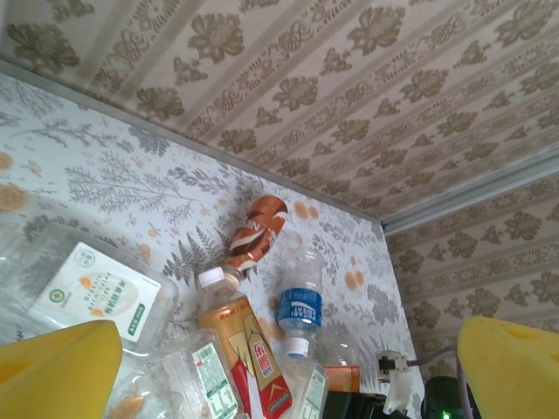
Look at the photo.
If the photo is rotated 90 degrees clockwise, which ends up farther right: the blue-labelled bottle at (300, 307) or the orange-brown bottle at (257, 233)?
the orange-brown bottle
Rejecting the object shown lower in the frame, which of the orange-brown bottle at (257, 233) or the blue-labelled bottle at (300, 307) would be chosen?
the orange-brown bottle
